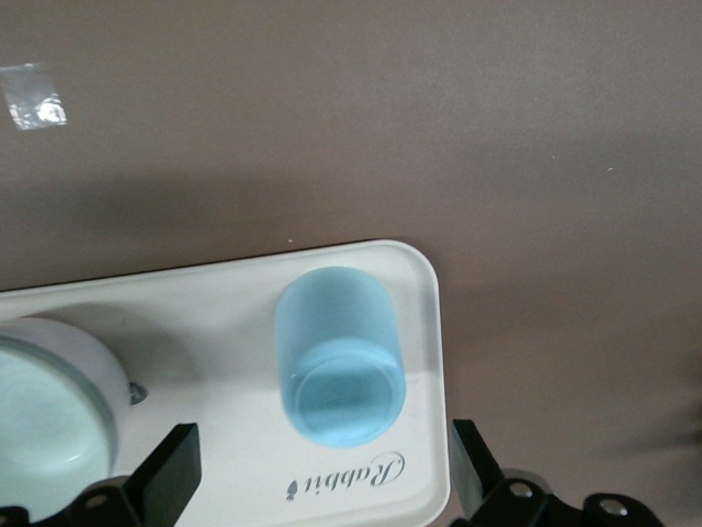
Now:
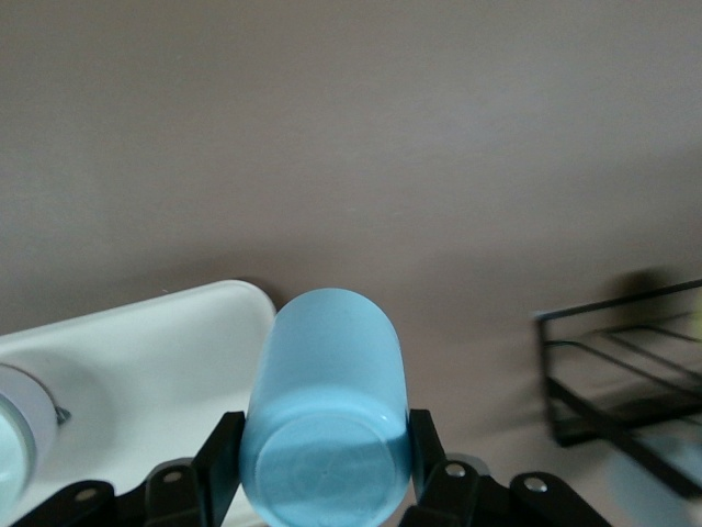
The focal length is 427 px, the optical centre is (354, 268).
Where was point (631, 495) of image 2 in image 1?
out of view
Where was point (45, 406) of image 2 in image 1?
[121, 382]
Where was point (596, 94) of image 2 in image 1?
out of view
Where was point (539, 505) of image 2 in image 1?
on the gripper
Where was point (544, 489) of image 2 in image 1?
on the gripper
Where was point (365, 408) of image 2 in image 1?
moved
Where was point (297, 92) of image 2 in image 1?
out of view
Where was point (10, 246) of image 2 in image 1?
[81, 161]
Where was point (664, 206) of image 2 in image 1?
out of view
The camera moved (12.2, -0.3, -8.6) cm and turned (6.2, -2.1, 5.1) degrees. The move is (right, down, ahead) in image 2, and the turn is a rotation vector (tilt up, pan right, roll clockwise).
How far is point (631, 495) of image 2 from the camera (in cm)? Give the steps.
Match in image 1: out of view, so can't triangulate
Depth ~ 29.9 cm
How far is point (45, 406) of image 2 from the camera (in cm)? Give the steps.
Match in image 1: (121, 382)
Lens distortion: small
Corrected for the turn = (121, 382) rotated by (-6.2, 2.1, -5.1) degrees = (146, 451)
Disparity in x = 146 - 45 = 101 px
Pixels from centre = 146 - 354 = -208 px
Depth = (focal length * move right - pixels from centre * move ahead) / disparity = (427 * 12.2 - (-208) * (-8.6)) / 101 = (5209.4 - 1788.8) / 101 = 3420.6 / 101 = 33.9 cm
